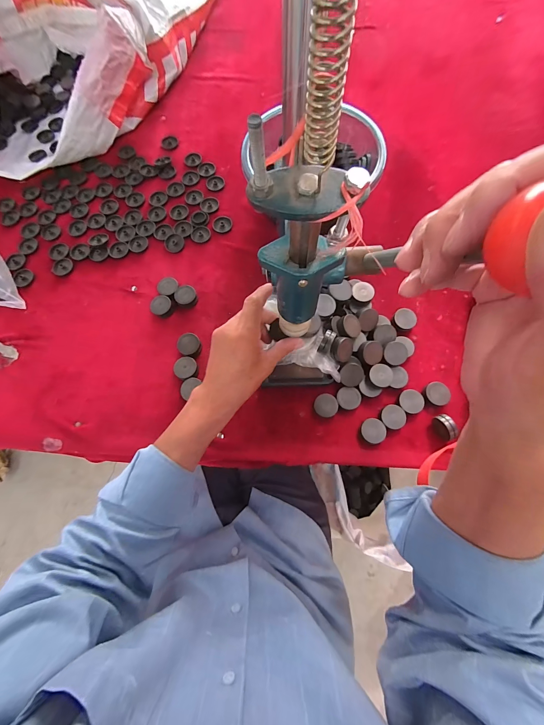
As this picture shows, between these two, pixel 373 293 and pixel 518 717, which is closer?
pixel 518 717

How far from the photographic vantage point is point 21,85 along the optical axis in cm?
58.0

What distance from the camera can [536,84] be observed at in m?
0.57

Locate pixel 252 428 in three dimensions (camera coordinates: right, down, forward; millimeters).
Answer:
(-27, 92, 394)

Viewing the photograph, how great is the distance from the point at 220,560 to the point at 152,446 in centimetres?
20.8

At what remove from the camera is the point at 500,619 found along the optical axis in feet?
0.66

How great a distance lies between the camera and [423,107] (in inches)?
22.86

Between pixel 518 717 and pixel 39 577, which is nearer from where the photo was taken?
pixel 518 717

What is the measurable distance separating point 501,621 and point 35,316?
0.66 metres

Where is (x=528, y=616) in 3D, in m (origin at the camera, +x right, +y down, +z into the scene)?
(0.178, 0.176, 0.196)

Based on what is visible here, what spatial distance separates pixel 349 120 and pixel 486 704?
2.218ft

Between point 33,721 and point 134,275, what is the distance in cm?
48.4

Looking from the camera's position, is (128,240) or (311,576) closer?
(311,576)

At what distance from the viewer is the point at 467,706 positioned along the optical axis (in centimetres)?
18.7

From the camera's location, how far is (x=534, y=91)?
0.56 m

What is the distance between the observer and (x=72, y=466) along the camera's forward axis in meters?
1.09

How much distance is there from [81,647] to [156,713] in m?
0.08

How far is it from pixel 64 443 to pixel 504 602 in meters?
0.50

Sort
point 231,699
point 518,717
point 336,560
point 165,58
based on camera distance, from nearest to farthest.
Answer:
point 518,717 → point 231,699 → point 165,58 → point 336,560

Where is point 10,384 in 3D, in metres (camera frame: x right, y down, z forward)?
(-0.392, 0.034, 0.425)

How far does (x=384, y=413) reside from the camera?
39.0cm

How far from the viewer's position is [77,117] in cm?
48.6

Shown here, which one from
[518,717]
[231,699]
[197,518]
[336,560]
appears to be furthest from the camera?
[336,560]
